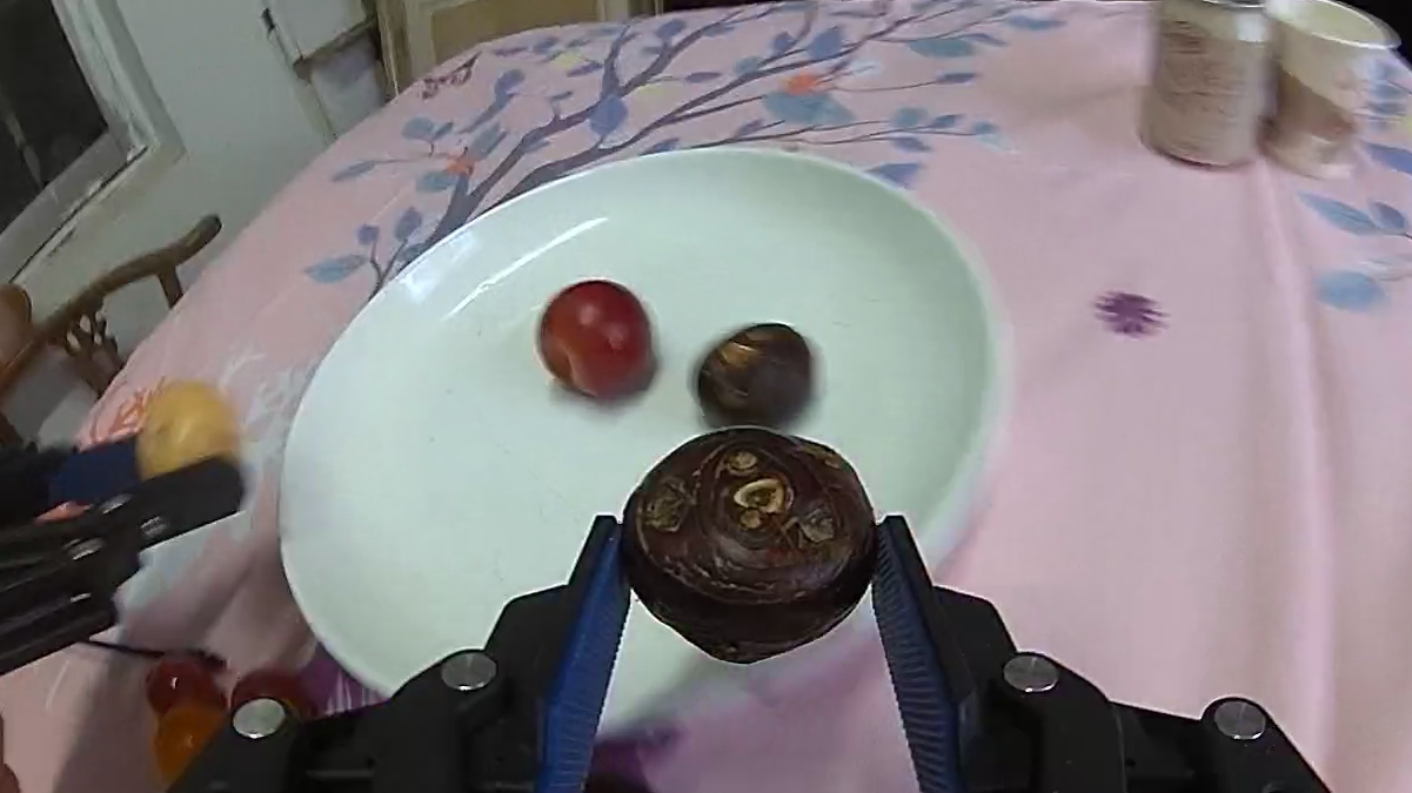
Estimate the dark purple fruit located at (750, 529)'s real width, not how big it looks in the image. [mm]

41 millimeters

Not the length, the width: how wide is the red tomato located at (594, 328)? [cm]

4 centimeters

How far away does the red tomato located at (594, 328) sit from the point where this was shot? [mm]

239 millimeters

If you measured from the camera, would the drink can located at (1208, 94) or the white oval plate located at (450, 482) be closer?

The white oval plate

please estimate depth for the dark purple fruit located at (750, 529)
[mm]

111 millimeters

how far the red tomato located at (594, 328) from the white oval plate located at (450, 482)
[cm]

8 centimeters

